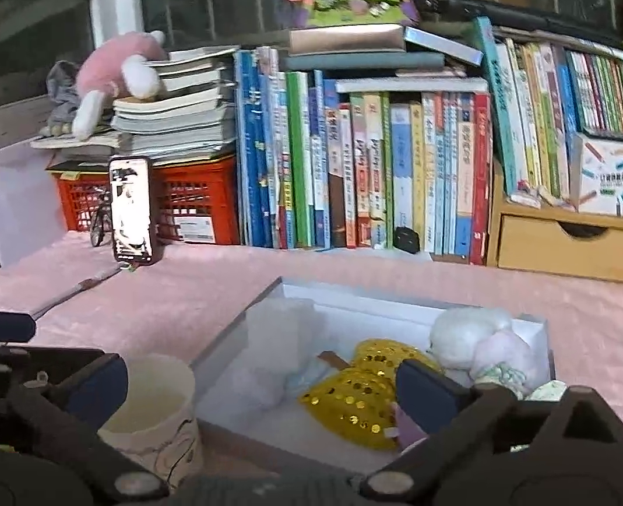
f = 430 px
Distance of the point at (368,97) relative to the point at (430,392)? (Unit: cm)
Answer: It's about 51.5 centimeters.
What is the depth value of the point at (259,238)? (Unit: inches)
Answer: The point at (259,238) sits about 26.0 inches away.
